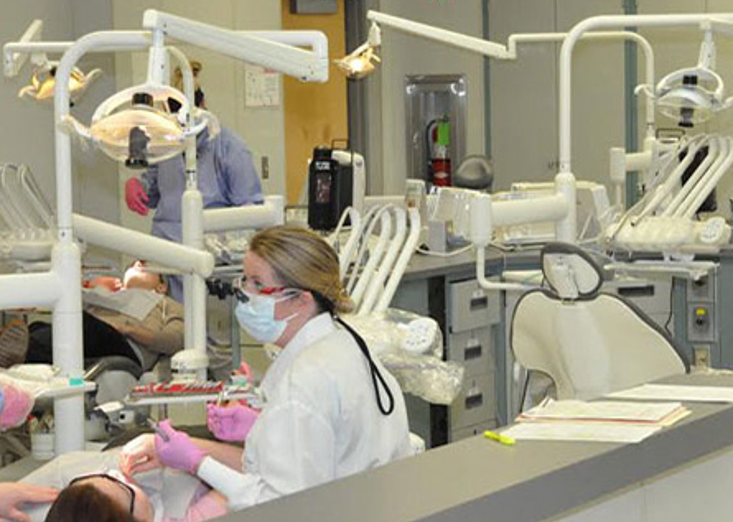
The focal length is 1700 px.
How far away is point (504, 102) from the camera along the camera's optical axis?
11296mm

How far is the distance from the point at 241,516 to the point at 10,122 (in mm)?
6526

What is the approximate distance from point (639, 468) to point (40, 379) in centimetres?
171

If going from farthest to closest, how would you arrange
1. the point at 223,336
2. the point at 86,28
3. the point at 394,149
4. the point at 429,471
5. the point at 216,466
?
1. the point at 394,149
2. the point at 86,28
3. the point at 223,336
4. the point at 216,466
5. the point at 429,471

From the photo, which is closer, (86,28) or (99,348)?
(99,348)

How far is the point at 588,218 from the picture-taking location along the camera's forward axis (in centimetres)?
718

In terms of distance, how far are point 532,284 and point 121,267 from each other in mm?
4107

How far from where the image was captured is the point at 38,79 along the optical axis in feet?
21.7

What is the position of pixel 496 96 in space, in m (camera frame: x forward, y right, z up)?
(11.32, 0.87, 1.10)

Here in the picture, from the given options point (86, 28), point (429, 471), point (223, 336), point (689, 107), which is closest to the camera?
point (429, 471)

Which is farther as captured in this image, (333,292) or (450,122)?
(450,122)

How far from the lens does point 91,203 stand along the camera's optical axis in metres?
9.29

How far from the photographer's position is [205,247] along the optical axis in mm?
6001

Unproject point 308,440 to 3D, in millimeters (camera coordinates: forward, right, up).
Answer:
(3232, -110, -342)

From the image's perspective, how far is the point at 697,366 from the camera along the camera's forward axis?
6891 mm

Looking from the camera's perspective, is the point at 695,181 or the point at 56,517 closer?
the point at 56,517

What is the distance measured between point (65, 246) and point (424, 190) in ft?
9.03

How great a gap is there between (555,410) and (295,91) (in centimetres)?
779

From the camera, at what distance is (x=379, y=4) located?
36.0ft

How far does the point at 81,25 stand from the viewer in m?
9.22

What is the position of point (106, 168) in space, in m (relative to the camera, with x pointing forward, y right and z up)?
(9.24, -1.40, 0.50)

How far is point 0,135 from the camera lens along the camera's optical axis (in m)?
8.68

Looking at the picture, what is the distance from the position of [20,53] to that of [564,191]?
2085 mm
